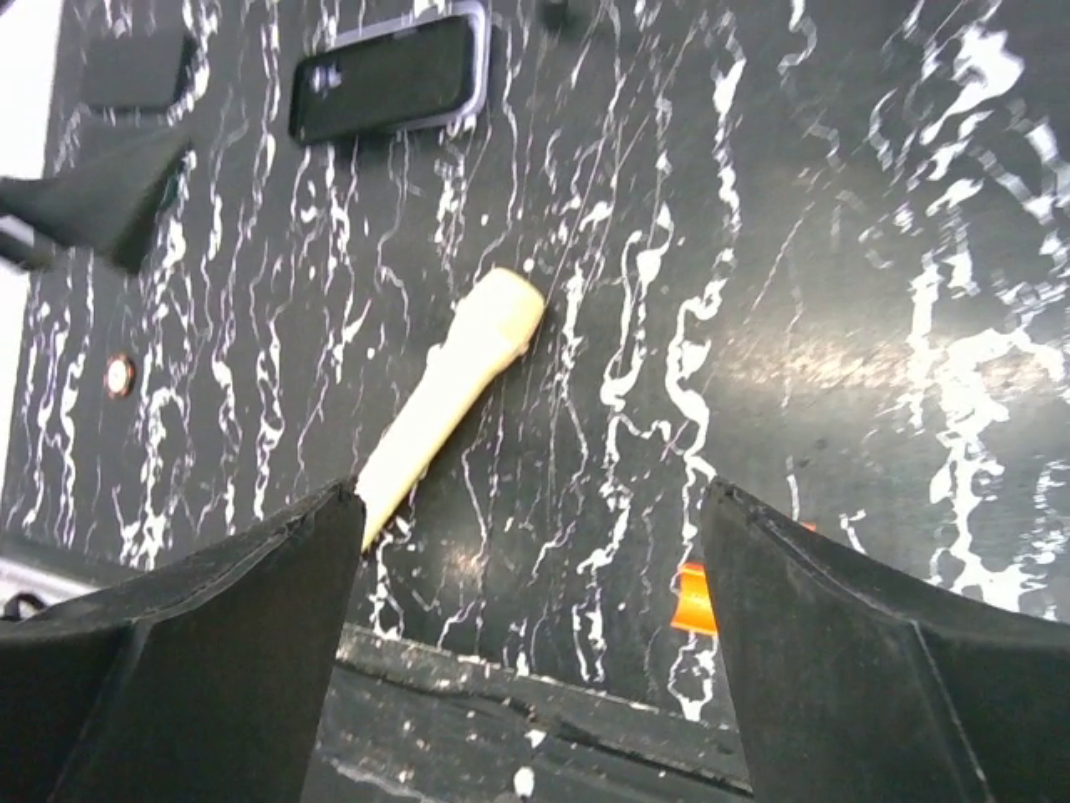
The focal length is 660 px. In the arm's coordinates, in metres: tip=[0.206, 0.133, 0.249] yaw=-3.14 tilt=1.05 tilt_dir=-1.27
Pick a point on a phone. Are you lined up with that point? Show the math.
Phone: pixel (398, 74)
Where the gripper would land, going straight down: (727, 490)
Error right in the image: about -0.218 m
Error up in the image: about 0.295 m
Image right, in the arm's axes = (cos(yaw), sin(yaw)) = (cos(-3.14), sin(-3.14)) = (-1.000, -0.002)
Image up, in the arm's axes = (-sin(yaw), cos(yaw)) = (0.002, -1.000)
Move = error right * image right + error up * image up = -0.218 * (-1.000, -0.002) + 0.295 * (0.002, -1.000) = (0.219, -0.295) m
Goal = tip + move = (0.206, 0.133) + (0.219, -0.295) = (0.425, -0.162) m
Length of the move = sqrt(0.219^2 + (-0.295)^2) = 0.367 m
Lined up (within 0.02 m)? 0.367 >= 0.02, so no
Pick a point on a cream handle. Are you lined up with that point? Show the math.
Cream handle: pixel (495, 318)
Where the gripper would land, going straight down: (727, 490)
Error right in the image: about -0.120 m
Error up in the image: about 0.098 m
Image right, in the arm's axes = (cos(yaw), sin(yaw)) = (cos(-3.14), sin(-3.14)) = (-1.000, -0.002)
Image up, in the arm's axes = (-sin(yaw), cos(yaw)) = (0.002, -1.000)
Move = error right * image right + error up * image up = -0.120 * (-1.000, -0.002) + 0.098 * (0.002, -1.000) = (0.120, -0.098) m
Goal = tip + move = (0.206, 0.133) + (0.120, -0.098) = (0.326, 0.035) m
Length of the move = sqrt(0.120^2 + (-0.098)^2) = 0.155 m
Lined up (within 0.02 m)? 0.155 >= 0.02, so no
